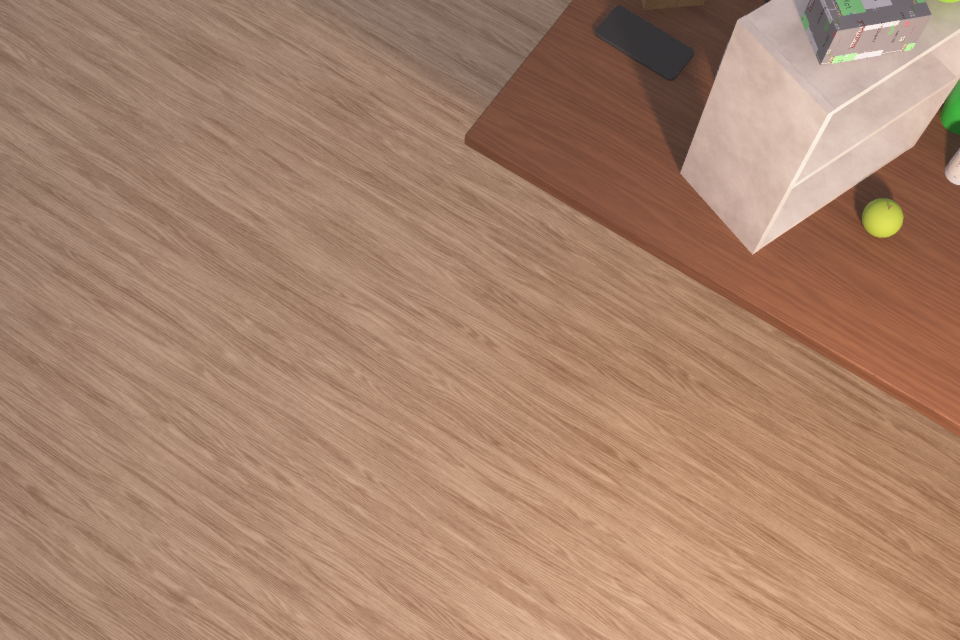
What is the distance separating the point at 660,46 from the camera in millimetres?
2046

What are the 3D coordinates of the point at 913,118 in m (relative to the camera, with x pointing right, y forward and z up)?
(0.679, 1.944, 0.315)

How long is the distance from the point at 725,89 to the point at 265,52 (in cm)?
148.9

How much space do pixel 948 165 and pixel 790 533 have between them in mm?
860

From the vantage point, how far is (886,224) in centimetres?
188.1

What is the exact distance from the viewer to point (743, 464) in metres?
2.545

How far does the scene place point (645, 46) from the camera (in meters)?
2.045

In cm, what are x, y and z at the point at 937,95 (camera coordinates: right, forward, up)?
(68.9, 187.1, 33.8)

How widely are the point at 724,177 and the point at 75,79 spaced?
167.1 cm

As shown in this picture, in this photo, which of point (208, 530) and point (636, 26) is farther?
point (208, 530)

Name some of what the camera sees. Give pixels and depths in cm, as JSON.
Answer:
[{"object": "phone", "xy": [644, 43], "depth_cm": 204.7}]

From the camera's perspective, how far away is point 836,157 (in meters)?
1.754

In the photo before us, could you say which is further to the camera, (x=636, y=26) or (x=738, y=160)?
(x=636, y=26)

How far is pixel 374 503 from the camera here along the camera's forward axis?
2474 mm

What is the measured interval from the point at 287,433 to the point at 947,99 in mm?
1389

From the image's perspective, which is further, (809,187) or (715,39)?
(715,39)

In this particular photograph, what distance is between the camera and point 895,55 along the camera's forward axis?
1.599 m

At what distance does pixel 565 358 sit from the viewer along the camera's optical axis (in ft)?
8.608
